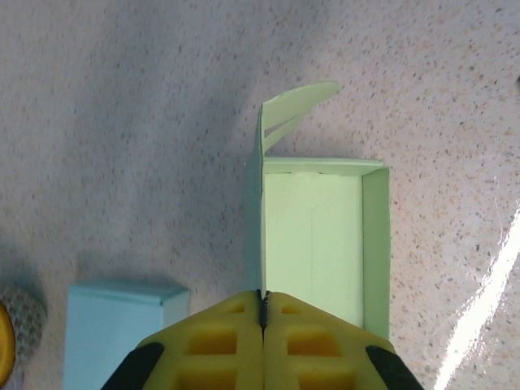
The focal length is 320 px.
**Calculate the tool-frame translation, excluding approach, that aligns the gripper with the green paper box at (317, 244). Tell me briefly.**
You'd move 4.5 cm right and 8.9 cm down.

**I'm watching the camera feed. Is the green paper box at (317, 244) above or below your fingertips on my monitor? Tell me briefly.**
In the camera image, the green paper box at (317, 244) is above the fingertips.

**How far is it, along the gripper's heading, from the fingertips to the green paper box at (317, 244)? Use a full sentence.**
The forward offset of the green paper box at (317, 244) from the gripper's fingertips along the gripper's pointing direction is 15.6 cm.

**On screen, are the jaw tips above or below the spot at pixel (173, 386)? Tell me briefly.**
The jaw tips appear above the spot at pixel (173, 386) in the image.

